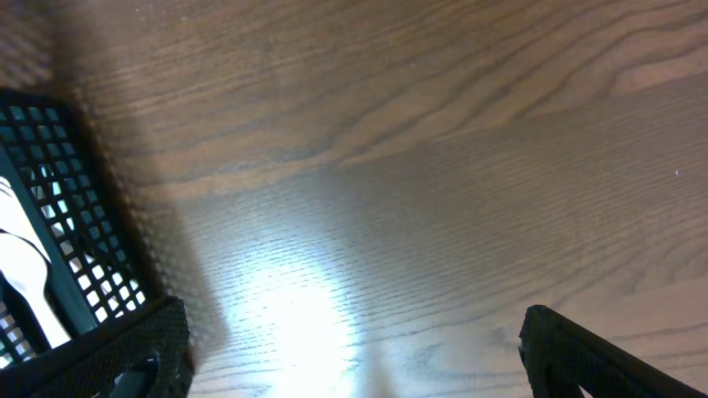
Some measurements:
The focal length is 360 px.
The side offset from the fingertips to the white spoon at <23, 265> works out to 26.4 cm left.
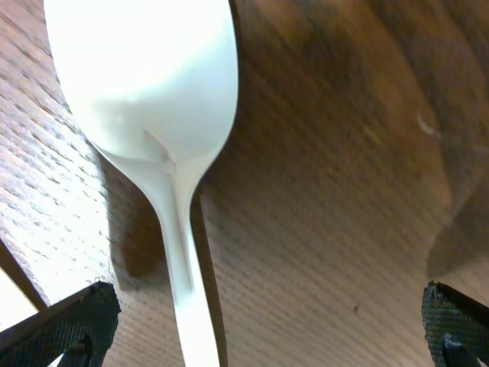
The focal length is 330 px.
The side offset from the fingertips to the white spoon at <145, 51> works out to 2.3 cm left.
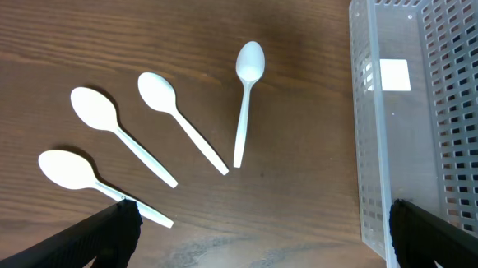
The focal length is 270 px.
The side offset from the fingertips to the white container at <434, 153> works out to 22.3 cm right.
